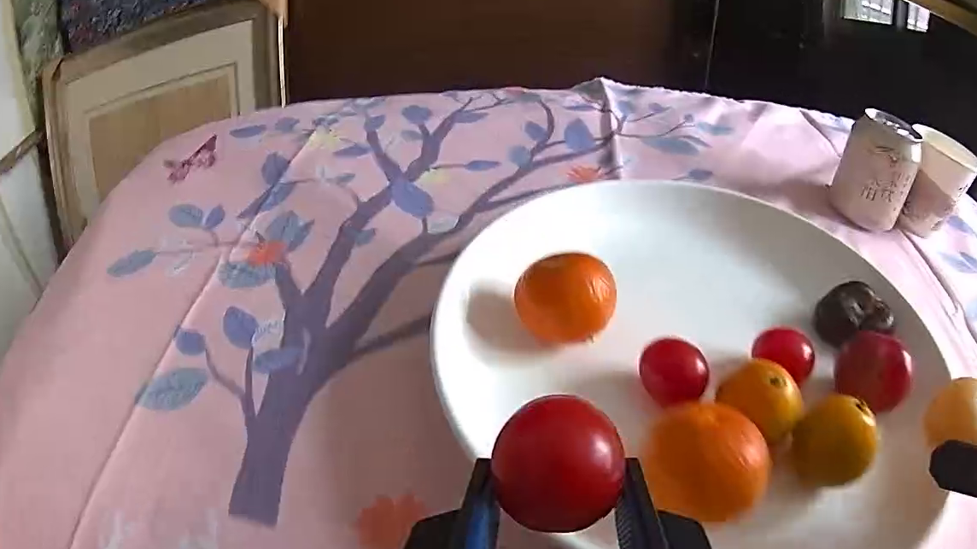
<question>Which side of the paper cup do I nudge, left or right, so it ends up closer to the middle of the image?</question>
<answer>right</answer>
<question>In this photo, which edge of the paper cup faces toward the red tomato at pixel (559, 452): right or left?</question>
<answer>left</answer>
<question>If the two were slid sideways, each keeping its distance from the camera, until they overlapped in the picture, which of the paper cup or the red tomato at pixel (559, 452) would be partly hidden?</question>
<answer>the paper cup</answer>
